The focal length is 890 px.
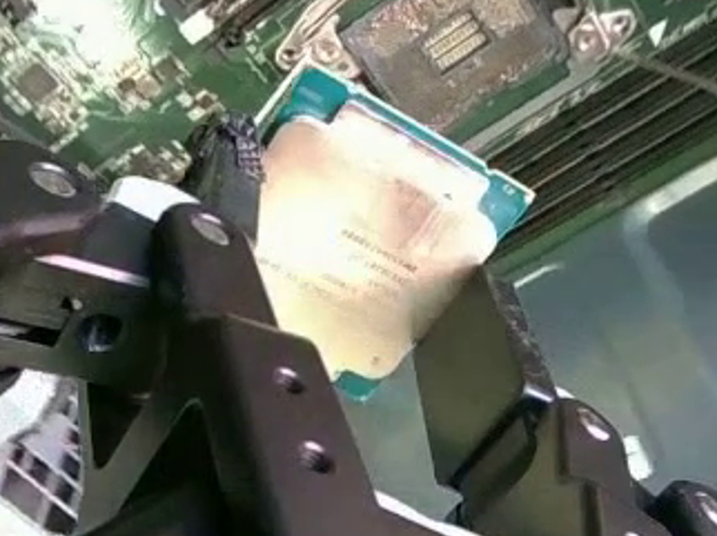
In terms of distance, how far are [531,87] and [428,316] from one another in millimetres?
168

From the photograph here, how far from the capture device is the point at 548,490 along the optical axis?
4.42 inches

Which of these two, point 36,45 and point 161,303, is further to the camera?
point 36,45

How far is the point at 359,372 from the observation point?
16.9 cm

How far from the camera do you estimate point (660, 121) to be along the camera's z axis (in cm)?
31.8

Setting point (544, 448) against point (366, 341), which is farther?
point (366, 341)

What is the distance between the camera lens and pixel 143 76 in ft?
0.976

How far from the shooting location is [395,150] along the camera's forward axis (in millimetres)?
148

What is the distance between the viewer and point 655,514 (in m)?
0.120

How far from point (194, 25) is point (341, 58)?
0.167ft

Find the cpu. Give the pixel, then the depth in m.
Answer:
[381, 221], 0.153 m

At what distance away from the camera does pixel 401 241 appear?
155mm

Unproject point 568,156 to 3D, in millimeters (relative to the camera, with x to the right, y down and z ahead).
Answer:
(74, -39, 321)

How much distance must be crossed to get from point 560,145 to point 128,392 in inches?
9.42

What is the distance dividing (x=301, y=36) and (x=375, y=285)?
0.158 meters

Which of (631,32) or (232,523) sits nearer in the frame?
(232,523)

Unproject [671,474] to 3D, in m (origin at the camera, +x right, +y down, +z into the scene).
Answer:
(0.084, 0.056, 0.242)

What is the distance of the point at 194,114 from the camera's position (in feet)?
1.008
